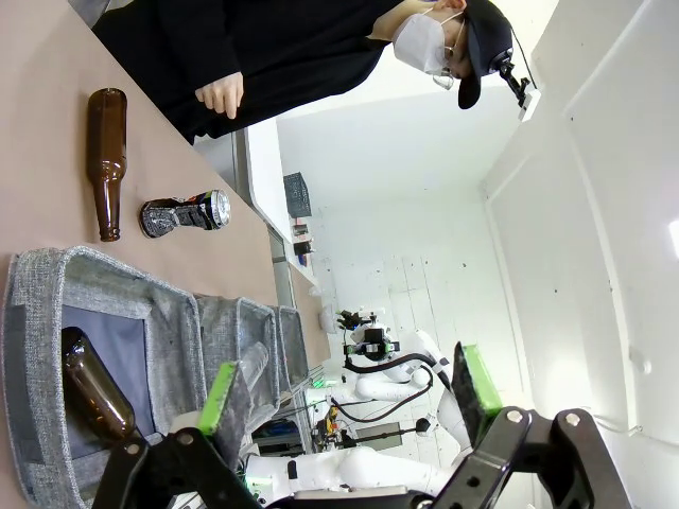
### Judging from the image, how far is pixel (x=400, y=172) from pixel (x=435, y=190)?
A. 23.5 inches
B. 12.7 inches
A

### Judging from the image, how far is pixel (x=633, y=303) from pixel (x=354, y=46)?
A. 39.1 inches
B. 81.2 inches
B

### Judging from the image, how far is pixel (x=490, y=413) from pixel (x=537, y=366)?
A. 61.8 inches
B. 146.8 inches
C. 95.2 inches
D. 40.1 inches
B

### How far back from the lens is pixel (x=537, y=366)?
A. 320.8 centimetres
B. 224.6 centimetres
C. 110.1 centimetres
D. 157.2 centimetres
A

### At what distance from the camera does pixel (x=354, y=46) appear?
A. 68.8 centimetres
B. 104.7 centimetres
A

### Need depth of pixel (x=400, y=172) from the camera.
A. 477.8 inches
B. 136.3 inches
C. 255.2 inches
B

